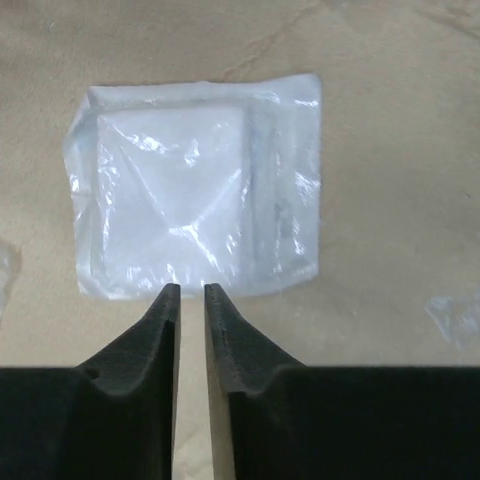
the white gauze pack at 193,162 width, estimated - 111 millimeters
the white gauze pack at 193,162 z-depth - 178 millimeters
